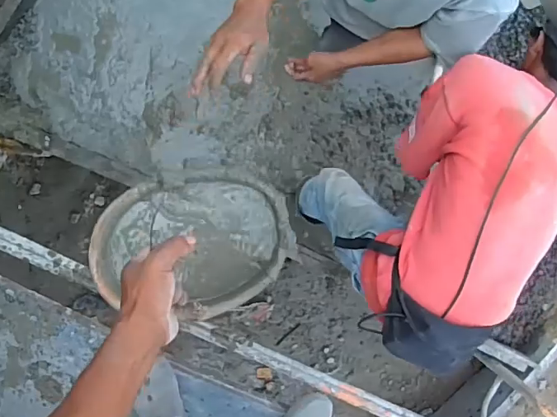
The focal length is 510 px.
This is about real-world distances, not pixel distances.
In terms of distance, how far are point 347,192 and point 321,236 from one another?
50.7cm

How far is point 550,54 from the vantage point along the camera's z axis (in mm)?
935

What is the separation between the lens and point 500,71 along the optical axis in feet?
3.001

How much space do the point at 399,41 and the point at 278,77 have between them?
0.732m

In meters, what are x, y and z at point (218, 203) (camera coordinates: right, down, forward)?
(-0.095, -0.009, 0.800)

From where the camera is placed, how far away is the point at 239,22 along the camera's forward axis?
73.9 cm

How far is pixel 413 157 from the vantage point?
109.4 cm

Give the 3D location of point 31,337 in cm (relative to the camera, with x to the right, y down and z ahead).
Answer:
(-51.6, 26.0, 94.7)

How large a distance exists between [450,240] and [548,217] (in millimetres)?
213

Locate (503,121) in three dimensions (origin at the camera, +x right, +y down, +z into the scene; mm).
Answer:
(415, -172, 867)

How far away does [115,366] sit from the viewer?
431mm

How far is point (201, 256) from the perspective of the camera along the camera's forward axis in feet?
2.633

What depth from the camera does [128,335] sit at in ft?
1.499

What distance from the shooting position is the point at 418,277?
0.931 metres

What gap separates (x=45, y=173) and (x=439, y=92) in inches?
60.24

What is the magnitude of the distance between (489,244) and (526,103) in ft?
0.916

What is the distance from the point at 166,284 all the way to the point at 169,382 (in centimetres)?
53.9

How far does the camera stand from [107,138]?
164.7cm
